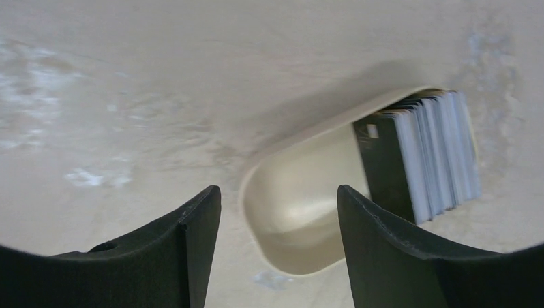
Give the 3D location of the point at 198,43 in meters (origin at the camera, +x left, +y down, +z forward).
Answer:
(0.055, -0.082, 0.225)

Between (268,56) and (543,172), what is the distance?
12.20 inches

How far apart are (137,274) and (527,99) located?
14.24 inches

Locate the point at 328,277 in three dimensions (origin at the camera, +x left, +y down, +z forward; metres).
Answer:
(-0.054, 0.118, 0.276)

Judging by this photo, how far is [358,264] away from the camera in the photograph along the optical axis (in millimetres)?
108

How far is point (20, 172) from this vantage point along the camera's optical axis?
22.0cm

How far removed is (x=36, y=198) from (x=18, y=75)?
8.9 centimetres

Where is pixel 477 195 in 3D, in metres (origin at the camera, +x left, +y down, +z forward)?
(-0.157, 0.031, 0.218)

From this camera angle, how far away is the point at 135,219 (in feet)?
0.783

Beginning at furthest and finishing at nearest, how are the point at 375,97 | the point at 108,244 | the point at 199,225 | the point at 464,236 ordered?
the point at 464,236 > the point at 375,97 > the point at 199,225 > the point at 108,244

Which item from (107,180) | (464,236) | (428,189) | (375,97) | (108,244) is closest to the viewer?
(108,244)

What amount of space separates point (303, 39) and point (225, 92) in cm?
7.5

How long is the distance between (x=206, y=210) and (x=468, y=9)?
0.931ft

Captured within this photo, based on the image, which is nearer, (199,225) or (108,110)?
(199,225)

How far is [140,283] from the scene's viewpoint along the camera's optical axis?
0.066 m

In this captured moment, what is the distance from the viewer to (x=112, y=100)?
222mm

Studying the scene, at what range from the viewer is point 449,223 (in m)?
0.289

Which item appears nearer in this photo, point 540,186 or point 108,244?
point 108,244

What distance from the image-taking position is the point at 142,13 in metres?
0.216

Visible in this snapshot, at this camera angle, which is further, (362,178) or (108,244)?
(362,178)

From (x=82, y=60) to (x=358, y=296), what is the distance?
0.232 metres

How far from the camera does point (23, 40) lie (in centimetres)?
20.7

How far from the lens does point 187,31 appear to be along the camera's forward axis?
222mm
